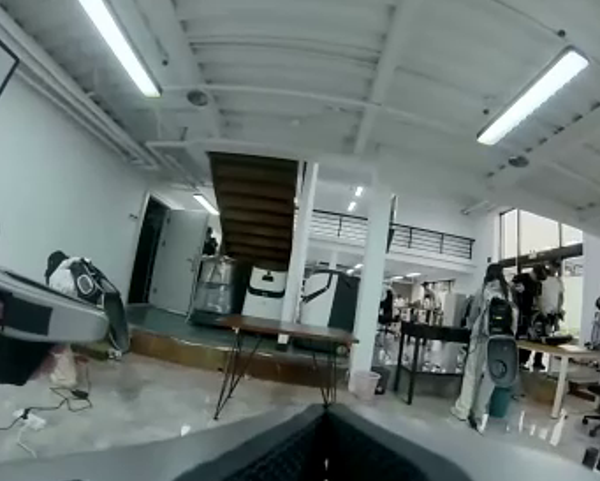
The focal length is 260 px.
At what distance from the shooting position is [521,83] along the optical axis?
1.71 meters

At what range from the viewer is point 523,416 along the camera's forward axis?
74.77 inches

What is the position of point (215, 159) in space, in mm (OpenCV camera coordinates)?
(-1224, -1184, 3818)

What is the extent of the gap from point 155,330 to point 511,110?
426.9cm

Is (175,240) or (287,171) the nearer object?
(287,171)

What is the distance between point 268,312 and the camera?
146.16 inches

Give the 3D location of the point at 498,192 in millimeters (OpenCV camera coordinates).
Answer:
(2760, -746, 3202)

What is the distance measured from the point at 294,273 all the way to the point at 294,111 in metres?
2.02

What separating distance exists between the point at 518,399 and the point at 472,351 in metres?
1.49

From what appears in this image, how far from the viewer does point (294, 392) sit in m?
2.51

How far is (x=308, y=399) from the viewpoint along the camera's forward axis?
2.35m

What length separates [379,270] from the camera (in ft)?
9.76

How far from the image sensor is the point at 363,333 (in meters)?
2.81

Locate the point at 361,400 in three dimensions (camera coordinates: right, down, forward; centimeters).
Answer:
(62.7, 165.9, 242.2)

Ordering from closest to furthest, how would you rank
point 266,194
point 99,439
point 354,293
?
point 99,439 → point 354,293 → point 266,194

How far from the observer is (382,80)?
201.7cm

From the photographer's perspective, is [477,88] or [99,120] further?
[99,120]

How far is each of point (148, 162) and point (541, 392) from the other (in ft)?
21.57

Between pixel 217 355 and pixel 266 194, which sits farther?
pixel 266 194

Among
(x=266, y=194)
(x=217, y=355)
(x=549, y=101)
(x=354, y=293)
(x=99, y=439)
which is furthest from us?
(x=266, y=194)

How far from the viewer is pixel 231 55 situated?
220.9 centimetres

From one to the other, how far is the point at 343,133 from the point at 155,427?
133.43 inches

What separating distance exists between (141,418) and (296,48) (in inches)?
121.04
